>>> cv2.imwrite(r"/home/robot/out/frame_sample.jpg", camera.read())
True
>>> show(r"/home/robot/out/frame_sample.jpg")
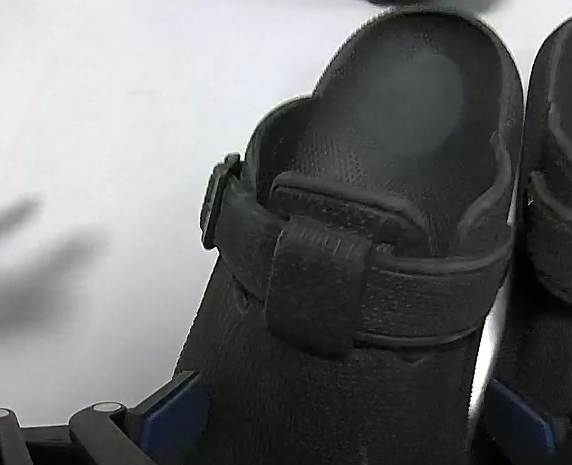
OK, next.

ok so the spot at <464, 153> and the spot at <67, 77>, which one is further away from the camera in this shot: the spot at <67, 77>
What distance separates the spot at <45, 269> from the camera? 27.7 centimeters
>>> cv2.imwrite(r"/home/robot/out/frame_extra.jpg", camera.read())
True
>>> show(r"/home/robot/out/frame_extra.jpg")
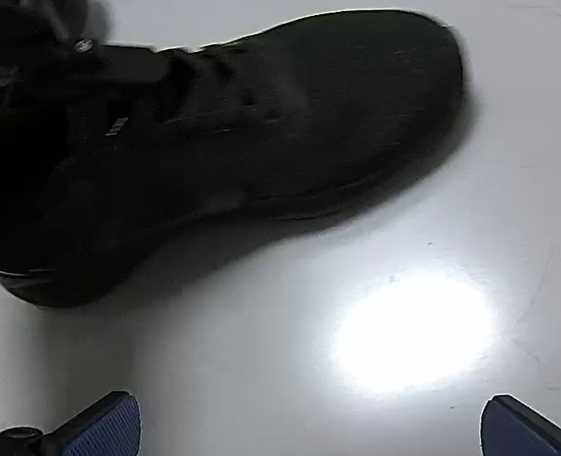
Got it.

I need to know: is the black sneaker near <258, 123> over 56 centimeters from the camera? no
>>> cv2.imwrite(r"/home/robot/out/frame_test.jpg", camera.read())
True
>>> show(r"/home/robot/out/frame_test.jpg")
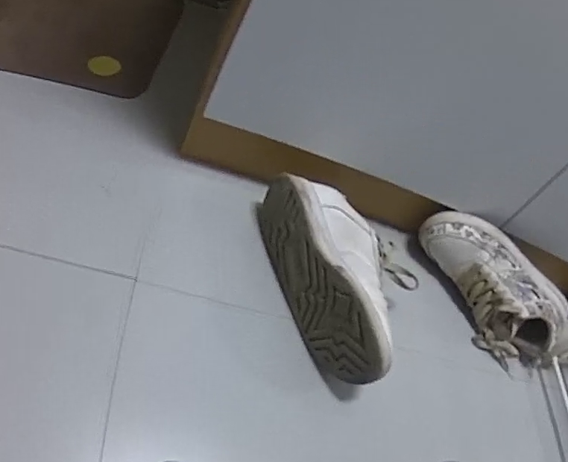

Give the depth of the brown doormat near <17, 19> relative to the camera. 83.2 centimeters
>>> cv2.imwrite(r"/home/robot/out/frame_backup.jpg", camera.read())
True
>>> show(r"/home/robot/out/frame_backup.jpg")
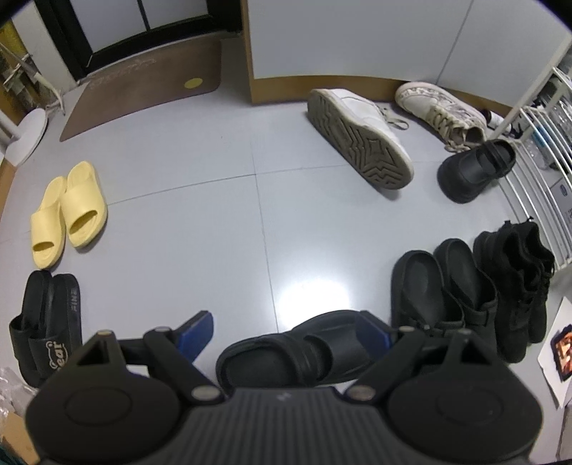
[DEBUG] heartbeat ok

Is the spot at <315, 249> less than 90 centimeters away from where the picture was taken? yes
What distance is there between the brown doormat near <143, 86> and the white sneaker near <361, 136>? 68.7 centimeters
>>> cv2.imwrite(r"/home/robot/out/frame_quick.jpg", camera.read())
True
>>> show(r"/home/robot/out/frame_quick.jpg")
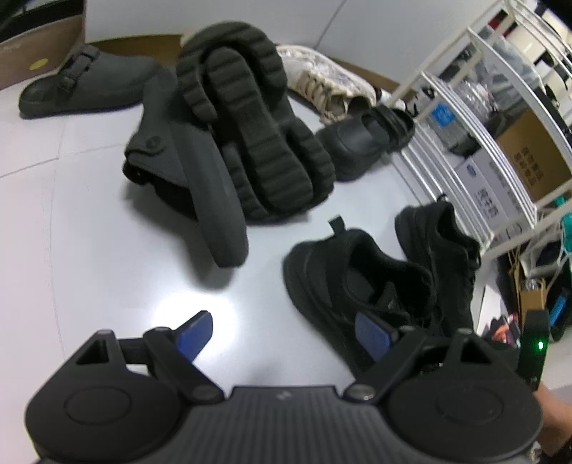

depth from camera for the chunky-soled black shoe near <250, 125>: 24.5 centimeters
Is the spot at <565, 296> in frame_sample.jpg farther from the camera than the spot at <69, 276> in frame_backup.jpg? no
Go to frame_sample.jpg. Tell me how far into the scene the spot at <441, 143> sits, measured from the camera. 17.2 centimeters
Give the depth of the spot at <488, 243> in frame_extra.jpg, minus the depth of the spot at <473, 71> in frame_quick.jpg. -29.9 centimeters
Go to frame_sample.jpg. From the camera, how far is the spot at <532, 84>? 21.0 centimeters
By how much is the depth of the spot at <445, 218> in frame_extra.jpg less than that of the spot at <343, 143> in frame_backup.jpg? 20.8 centimeters
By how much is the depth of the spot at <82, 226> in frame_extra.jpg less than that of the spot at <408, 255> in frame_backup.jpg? 17.1 centimeters
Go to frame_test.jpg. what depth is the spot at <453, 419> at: 66.4 centimeters
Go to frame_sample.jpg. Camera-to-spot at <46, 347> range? 25.9 centimeters
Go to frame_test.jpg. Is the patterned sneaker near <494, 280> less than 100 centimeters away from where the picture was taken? yes
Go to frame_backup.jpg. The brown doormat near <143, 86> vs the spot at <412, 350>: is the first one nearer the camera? no
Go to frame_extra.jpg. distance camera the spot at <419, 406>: 26.1 centimeters
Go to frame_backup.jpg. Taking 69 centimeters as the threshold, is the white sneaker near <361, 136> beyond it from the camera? no
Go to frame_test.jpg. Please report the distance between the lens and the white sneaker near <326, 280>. 61.5 centimeters
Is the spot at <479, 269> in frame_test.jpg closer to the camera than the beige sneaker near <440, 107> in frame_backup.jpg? no
